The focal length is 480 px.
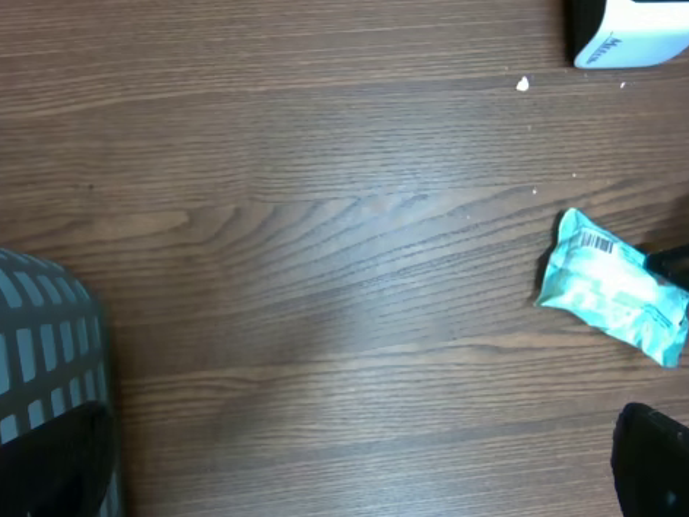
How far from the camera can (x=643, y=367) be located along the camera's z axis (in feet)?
1.285

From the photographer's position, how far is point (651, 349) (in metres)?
0.365

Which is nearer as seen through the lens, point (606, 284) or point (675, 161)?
point (606, 284)

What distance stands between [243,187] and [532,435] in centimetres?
30.8

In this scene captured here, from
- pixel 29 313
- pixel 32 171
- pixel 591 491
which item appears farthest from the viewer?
pixel 591 491

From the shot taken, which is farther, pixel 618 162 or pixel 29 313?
pixel 618 162

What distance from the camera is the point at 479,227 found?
0.384 m

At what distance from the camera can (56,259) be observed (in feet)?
1.182

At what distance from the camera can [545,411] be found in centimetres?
38.5

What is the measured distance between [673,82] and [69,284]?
49.7 centimetres

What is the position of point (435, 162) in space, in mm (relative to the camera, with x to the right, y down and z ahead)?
(74, -77, 383)

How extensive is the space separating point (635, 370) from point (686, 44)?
26.5cm

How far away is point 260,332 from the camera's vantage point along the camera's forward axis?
37.0 cm

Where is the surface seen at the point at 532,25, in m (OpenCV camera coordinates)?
(0.157, -0.195, 0.391)

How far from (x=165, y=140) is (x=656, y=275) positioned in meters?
0.396

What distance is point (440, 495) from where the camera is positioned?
377 mm

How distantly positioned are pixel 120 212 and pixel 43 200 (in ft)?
0.188

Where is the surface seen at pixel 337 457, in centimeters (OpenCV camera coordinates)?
(-0.5, 15.7, 37.2)

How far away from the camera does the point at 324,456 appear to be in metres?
0.371

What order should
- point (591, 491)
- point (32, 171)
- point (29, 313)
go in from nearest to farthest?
1. point (29, 313)
2. point (32, 171)
3. point (591, 491)

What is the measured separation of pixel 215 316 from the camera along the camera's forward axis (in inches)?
14.48

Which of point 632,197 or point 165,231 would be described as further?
point 632,197

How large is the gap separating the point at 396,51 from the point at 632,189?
0.756 ft
